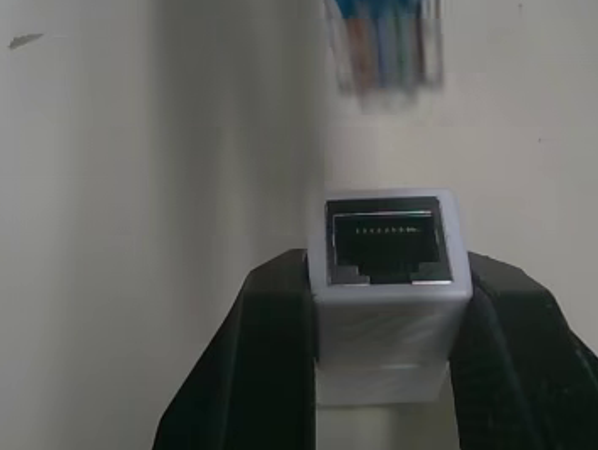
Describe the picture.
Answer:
Two black gripper fingers hold a white block with a network socket, while a blurry clear plug with coloured wires is above it against a pale surface.
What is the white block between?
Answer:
Two black gripper fingers
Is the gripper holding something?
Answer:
Yes, the gripper is holding something.
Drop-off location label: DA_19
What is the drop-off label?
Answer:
DA_19
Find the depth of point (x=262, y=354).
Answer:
70 millimetres.
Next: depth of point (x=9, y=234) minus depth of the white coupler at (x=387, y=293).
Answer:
40 millimetres.
